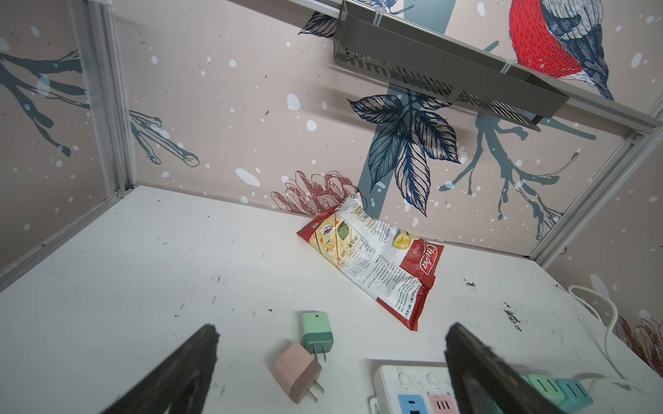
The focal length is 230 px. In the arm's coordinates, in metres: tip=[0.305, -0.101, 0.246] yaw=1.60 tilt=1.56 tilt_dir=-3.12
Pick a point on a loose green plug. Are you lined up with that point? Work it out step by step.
Loose green plug: pixel (317, 332)
Spot straight below the gripper: below the picture
Error right in the picture ≈ 0.043 m
Error up in the picture ≈ 0.148 m
Picture right, in the arm's axes = (cos(yaw), sin(yaw)) = (cos(1.60), sin(1.60)) = (-0.029, 1.000)
Picture up, in the arm's axes = (-sin(yaw), cos(yaw)) = (-1.000, -0.029)
Move = error right * picture right + error up * picture up = 0.043 * (-0.029, 1.000) + 0.148 * (-1.000, -0.029) = (-0.149, 0.039) m
Target = tip + move = (0.305, -0.101) + (-0.149, 0.039) = (0.156, -0.062) m
Distance to move = sqrt((-0.149)^2 + 0.039^2) = 0.154 m
Lined up (within 0.02 m)? 0.154 >= 0.02, so no
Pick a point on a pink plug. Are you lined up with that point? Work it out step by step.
Pink plug: pixel (296, 372)
Spot straight below the gripper: below the picture
Error right in the picture ≈ 0.020 m
Error up in the picture ≈ 0.095 m
Picture right, in the arm's axes = (cos(yaw), sin(yaw)) = (cos(1.60), sin(1.60)) = (-0.029, 1.000)
Picture up, in the arm's axes = (-sin(yaw), cos(yaw)) = (-1.000, -0.029)
Move = error right * picture right + error up * picture up = 0.020 * (-0.029, 1.000) + 0.095 * (-1.000, -0.029) = (-0.096, 0.017) m
Target = tip + move = (0.305, -0.101) + (-0.096, 0.017) = (0.209, -0.084) m
Distance to move = sqrt((-0.096)^2 + 0.017^2) = 0.097 m
Lined up (within 0.02 m)? 0.097 >= 0.02, so no
